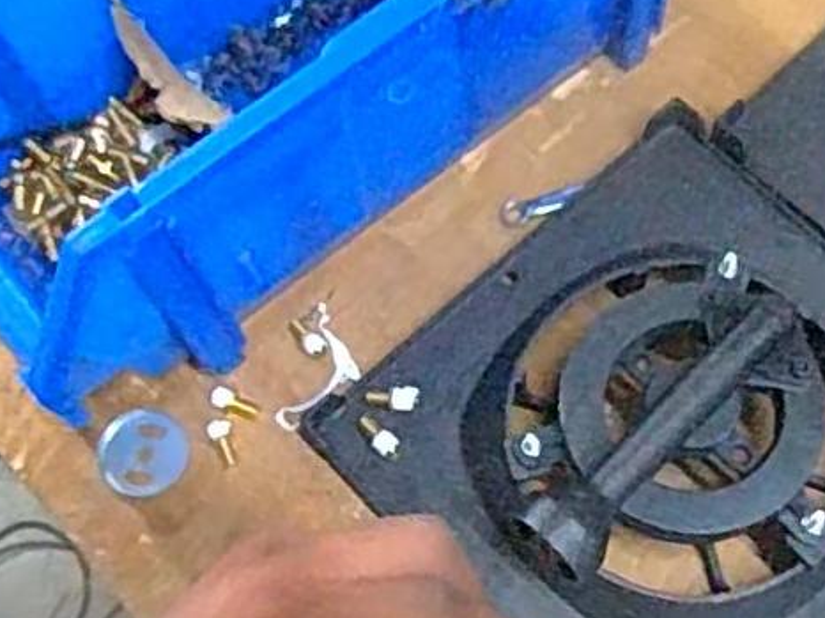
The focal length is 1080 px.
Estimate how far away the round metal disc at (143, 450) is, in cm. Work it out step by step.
Edge pixels: (94, 455), (190, 455)
Actual size ≈ 5.6 cm
Size in pixels = 190 − 94 = 96 px
Distance = focal length × actual size / size in pixels = 1080 × 5.6 / 96 = 63.0 cm
